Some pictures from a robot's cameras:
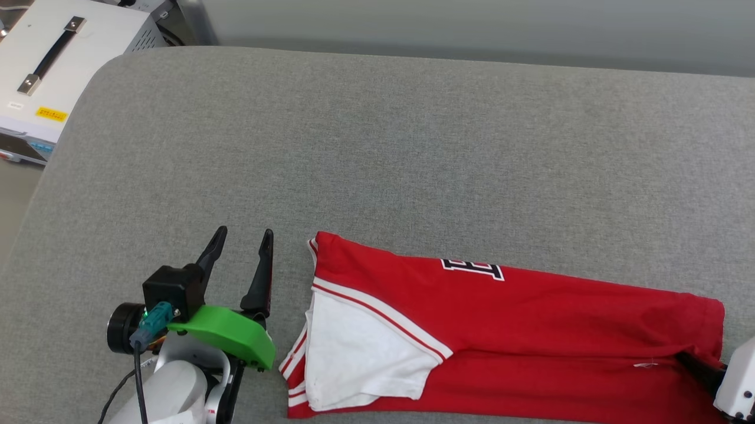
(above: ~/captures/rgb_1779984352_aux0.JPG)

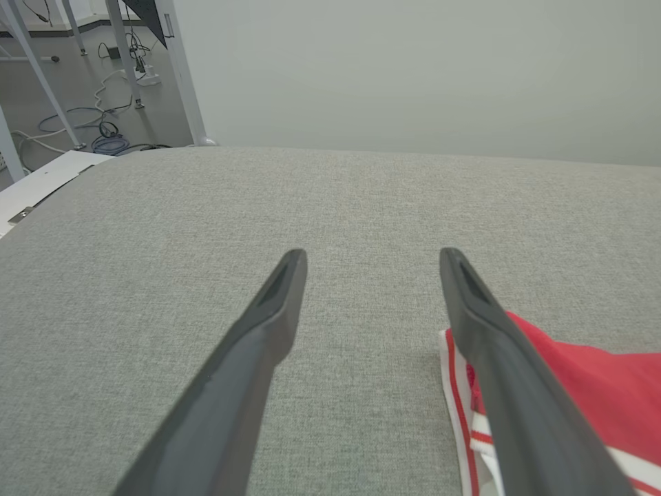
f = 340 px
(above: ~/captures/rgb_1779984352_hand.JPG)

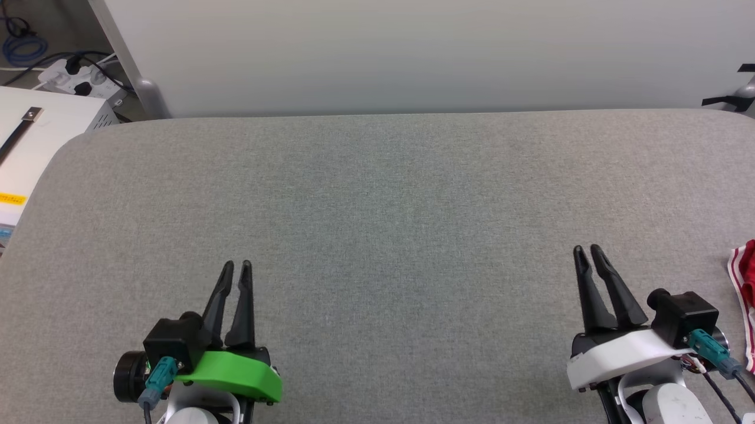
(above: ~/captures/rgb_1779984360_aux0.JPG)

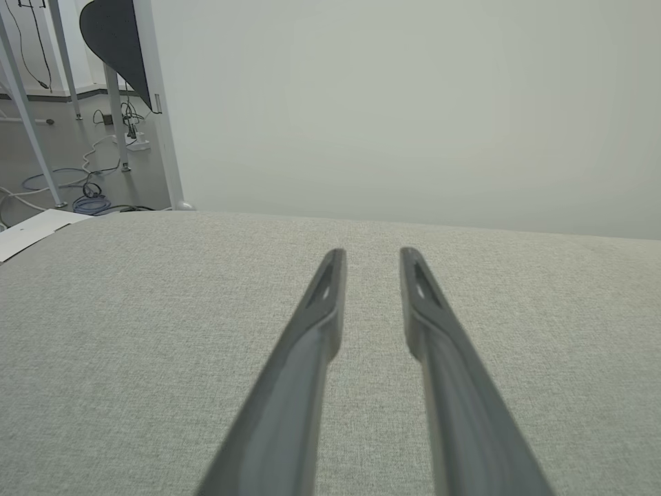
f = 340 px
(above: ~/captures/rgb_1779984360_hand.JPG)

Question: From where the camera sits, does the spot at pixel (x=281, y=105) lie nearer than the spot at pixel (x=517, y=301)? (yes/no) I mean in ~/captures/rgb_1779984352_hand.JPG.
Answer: no

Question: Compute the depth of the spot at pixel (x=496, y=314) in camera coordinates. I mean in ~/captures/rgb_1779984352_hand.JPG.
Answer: roughly 75 millimeters

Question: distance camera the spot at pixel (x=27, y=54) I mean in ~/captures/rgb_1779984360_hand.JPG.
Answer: roughly 2190 millimeters

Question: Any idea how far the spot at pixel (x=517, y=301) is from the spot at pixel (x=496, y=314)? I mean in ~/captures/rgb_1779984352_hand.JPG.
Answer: roughly 175 millimeters

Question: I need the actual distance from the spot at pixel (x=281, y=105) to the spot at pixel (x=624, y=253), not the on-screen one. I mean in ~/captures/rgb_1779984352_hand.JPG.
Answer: roughly 557 millimeters

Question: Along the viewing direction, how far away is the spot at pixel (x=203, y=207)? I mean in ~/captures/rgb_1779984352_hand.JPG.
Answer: roughly 313 millimeters

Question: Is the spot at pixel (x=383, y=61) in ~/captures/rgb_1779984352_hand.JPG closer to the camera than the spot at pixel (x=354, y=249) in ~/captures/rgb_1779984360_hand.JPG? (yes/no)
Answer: no

